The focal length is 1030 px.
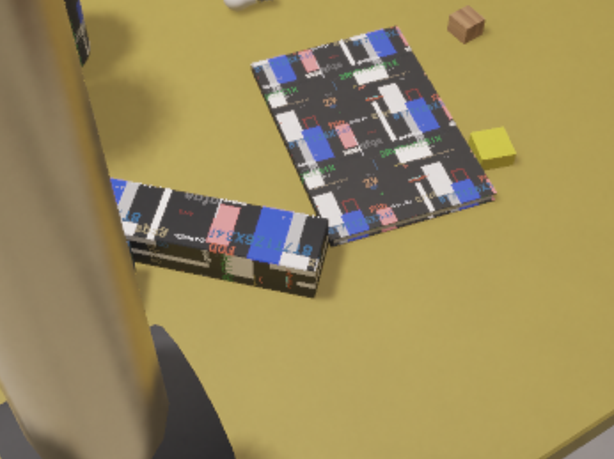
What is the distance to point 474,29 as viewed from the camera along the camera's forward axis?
82.7cm

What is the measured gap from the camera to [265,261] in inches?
26.41

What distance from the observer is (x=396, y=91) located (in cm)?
79.2

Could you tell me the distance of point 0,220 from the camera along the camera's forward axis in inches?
12.16

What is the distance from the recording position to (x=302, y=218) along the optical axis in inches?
27.18

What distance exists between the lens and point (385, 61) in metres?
0.811

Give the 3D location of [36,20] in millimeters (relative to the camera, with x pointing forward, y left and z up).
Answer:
(270, 73, 57)

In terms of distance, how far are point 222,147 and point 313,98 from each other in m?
0.080

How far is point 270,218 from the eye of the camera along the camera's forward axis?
690 millimetres

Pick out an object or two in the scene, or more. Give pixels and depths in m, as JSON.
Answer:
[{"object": "block", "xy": [465, 23], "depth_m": 0.824}, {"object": "box", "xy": [222, 238], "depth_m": 0.681}]

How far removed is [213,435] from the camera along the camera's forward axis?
47.9cm

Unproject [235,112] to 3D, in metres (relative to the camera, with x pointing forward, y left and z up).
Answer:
(0.792, 0.056, 0.091)
